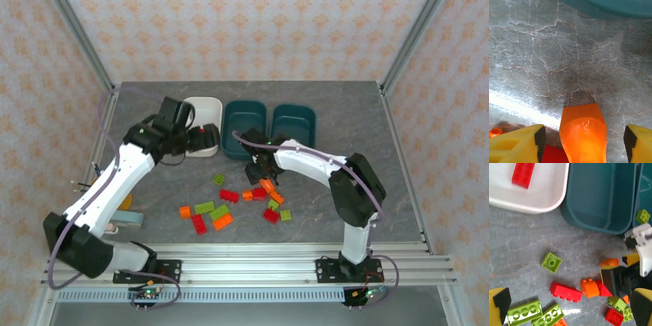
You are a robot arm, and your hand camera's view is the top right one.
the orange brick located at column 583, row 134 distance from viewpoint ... 9.3 cm
